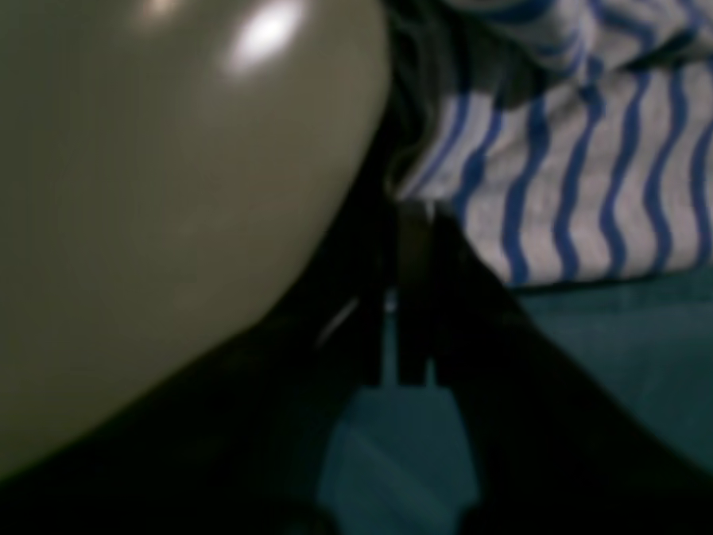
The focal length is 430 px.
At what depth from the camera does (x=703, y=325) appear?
15.5cm

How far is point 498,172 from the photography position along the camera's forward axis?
13.1 cm

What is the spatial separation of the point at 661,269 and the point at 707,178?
36mm

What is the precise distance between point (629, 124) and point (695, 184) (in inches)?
1.45

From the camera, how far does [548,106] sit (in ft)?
0.426

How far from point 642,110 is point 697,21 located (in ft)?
0.107

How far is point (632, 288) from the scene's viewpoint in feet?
0.506

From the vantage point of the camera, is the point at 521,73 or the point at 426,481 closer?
the point at 521,73

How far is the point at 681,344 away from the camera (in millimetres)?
154

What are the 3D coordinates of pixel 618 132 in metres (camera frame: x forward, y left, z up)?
(0.133, -0.087, 0.045)

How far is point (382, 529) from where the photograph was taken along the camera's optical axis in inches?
6.18

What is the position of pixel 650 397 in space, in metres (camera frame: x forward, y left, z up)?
(0.156, -0.116, -0.051)

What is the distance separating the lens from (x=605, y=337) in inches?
5.98

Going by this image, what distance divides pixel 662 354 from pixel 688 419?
3.2cm

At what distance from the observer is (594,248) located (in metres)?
0.137

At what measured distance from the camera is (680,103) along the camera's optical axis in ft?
0.440

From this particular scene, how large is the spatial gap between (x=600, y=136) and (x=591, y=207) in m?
0.023

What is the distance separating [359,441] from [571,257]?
0.096 metres

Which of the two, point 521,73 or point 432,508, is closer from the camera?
point 521,73

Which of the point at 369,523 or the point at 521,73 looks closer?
the point at 521,73

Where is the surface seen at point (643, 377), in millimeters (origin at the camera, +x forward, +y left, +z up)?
(155, -111, -43)
